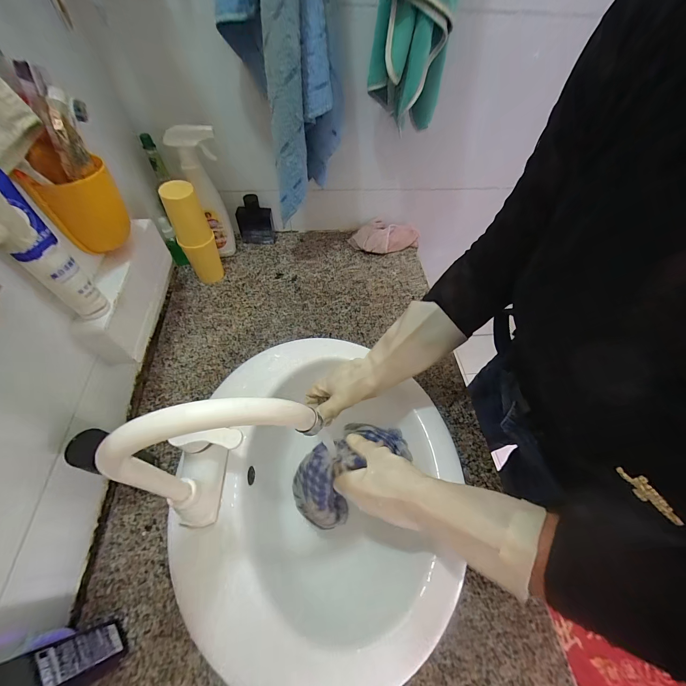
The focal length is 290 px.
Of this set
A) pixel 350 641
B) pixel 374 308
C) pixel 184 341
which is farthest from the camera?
pixel 374 308

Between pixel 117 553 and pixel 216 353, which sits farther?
pixel 216 353

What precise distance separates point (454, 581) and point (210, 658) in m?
0.313

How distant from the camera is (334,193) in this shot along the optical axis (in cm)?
72.2

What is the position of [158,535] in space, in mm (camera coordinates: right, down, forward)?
(-260, 272, 415)

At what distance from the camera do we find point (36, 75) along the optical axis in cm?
34.4

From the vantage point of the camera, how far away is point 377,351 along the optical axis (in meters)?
0.435

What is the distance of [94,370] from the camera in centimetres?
42.9

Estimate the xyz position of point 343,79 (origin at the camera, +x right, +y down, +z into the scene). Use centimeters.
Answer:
(0.1, -48.2, 54.0)

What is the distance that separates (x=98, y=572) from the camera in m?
0.391

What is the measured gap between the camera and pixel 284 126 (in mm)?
487

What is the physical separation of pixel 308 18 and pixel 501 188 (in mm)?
607

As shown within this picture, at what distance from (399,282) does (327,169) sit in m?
0.296

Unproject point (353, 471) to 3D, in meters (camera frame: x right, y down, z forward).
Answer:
(0.014, 0.166, 0.381)

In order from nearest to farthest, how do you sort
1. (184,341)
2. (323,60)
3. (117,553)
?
(117,553)
(323,60)
(184,341)

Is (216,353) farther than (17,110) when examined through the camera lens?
Yes

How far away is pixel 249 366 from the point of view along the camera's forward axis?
1.834ft

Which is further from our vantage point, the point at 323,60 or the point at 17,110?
the point at 323,60

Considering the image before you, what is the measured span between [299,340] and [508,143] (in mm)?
701

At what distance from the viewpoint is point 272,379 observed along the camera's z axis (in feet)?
1.792

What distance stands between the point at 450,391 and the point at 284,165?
1.687 ft

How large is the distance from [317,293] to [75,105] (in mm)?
459

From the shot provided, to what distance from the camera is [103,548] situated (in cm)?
40.6
